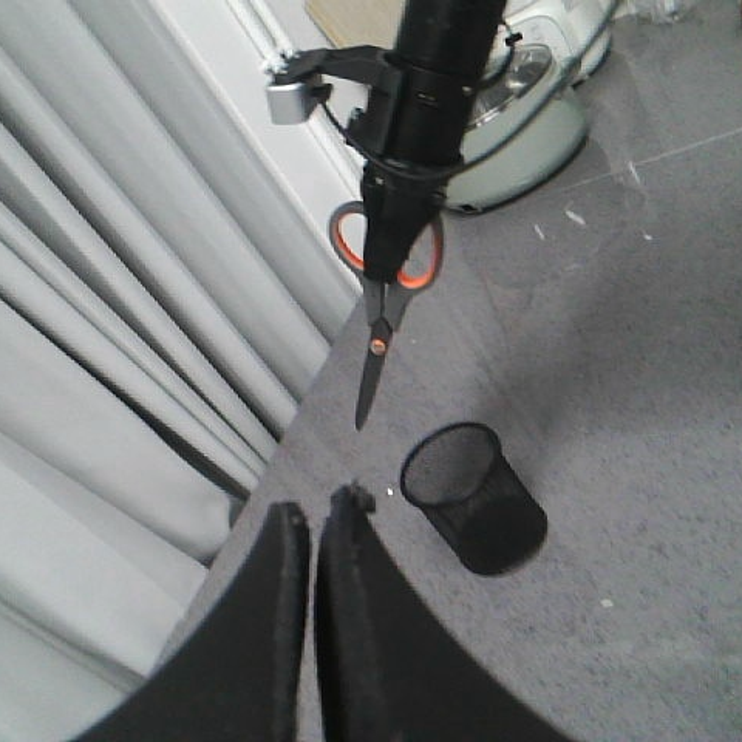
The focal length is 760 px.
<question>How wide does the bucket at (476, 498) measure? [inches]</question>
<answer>3.0 inches, roughly.</answer>
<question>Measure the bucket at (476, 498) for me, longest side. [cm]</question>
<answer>12.5 centimetres.</answer>
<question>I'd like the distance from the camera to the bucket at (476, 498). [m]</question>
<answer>Approximately 0.575 metres.</answer>
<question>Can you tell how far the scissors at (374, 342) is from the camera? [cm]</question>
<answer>The camera is 55.2 centimetres from the scissors at (374, 342).</answer>
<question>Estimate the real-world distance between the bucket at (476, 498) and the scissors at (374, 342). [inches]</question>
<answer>I'd say 5.6 inches.</answer>
